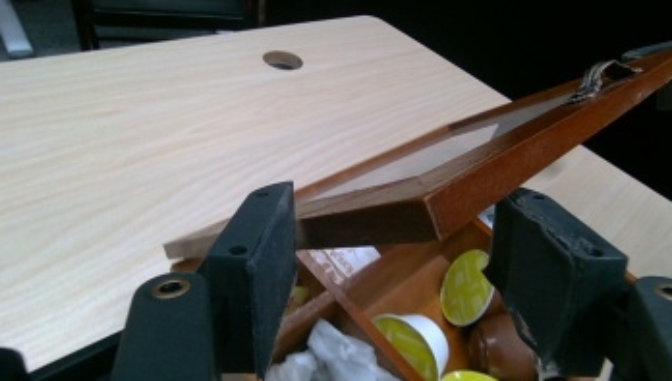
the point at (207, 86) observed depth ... 45.3 cm.
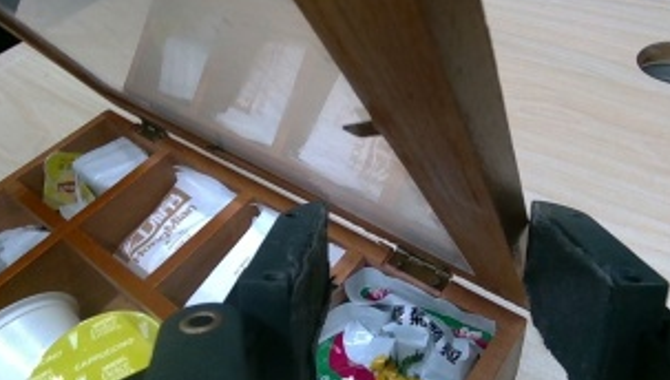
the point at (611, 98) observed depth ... 28.7 cm.
